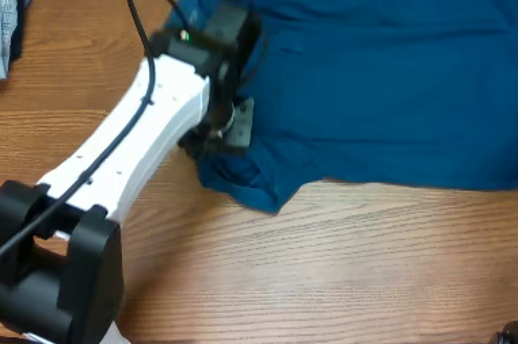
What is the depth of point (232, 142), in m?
0.745
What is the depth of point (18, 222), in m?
0.434
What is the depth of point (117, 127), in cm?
50.1
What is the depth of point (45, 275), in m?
0.466
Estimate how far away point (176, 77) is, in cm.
55.2
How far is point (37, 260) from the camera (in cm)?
47.5
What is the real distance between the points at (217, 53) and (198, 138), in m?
0.190
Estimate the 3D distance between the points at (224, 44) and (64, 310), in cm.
27.7
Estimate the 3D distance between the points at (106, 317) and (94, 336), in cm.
1.7
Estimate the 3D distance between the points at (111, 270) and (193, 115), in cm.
16.8
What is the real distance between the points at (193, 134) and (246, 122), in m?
0.066
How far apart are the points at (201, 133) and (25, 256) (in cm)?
28.3
